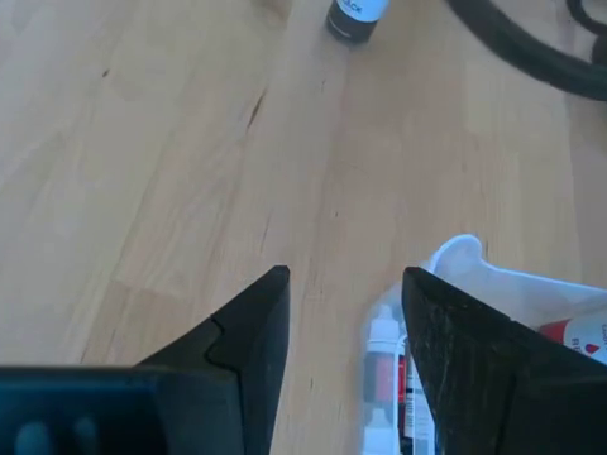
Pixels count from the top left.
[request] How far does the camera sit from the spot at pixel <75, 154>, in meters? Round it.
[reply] 0.21 meters
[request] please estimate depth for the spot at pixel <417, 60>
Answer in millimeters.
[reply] 307 millimeters
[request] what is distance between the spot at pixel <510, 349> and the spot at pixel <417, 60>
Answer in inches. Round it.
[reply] 11 inches
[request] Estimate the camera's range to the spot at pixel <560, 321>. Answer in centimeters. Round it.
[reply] 23 centimeters
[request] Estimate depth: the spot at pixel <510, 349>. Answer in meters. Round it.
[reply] 0.07 meters
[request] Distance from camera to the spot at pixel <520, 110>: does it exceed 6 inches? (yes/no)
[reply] Yes
